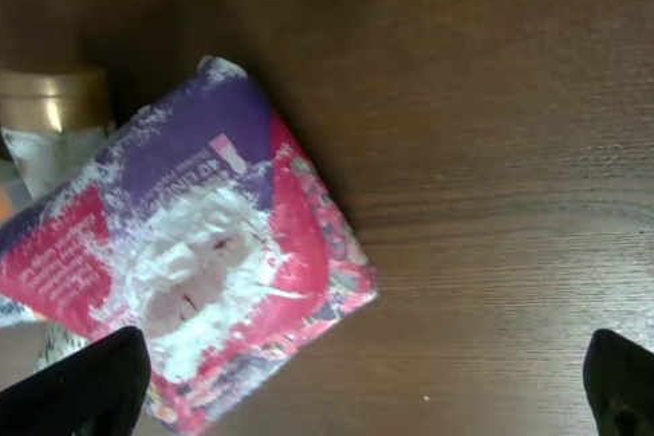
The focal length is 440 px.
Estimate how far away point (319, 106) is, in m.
0.22
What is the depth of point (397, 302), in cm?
24.1
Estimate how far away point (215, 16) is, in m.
0.21
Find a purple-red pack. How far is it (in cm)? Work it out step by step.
Pixel: (192, 243)
Opposite edges: (93, 158), (268, 376)
Span in pixels = √((268 - 93)² + (376 - 158)²) = 280 px
True span ≈ 12.0 cm
Depth = focal length × true span / span in pixels = 440 × 12.0 / 280 = 18.9 cm
